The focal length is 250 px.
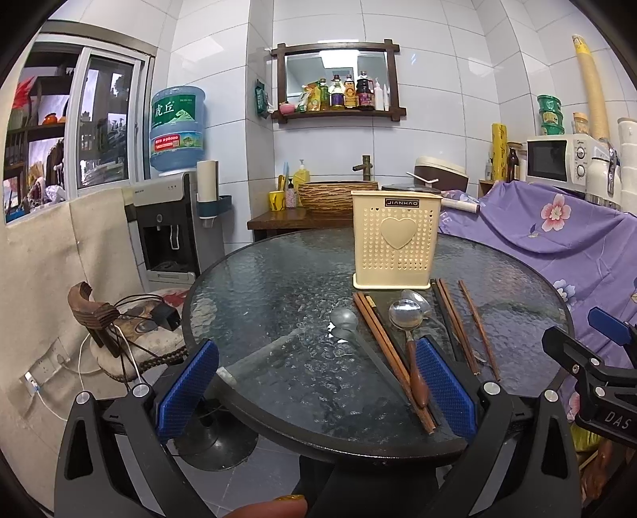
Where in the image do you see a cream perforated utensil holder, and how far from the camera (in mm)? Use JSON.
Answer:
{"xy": [396, 239], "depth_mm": 362}

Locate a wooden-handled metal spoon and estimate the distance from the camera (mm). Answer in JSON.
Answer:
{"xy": [404, 315], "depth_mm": 292}

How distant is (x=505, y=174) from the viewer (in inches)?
40.35

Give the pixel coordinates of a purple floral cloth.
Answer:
[557,223]

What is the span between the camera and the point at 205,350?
3.72 inches

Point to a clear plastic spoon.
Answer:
(344, 319)

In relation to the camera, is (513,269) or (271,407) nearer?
(271,407)

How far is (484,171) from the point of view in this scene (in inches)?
47.66

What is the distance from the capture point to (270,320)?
329mm

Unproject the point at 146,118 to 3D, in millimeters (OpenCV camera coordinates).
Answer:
(-858, -749, 821)

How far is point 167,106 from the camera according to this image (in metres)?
0.706

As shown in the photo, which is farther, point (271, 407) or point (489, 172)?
point (489, 172)

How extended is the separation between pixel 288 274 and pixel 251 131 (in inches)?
35.40

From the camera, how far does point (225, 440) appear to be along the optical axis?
0.737 metres

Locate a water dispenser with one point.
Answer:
(167, 227)

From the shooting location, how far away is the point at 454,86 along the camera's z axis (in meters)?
1.032

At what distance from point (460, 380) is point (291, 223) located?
100.7 centimetres

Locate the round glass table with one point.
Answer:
(279, 279)

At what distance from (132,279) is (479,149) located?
205.4 cm

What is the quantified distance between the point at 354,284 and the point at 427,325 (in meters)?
0.152

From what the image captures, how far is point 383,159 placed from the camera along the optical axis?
1299 mm

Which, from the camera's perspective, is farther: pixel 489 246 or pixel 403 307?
pixel 489 246

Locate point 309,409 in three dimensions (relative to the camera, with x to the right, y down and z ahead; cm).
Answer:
(-0.7, 12.4, 19.0)
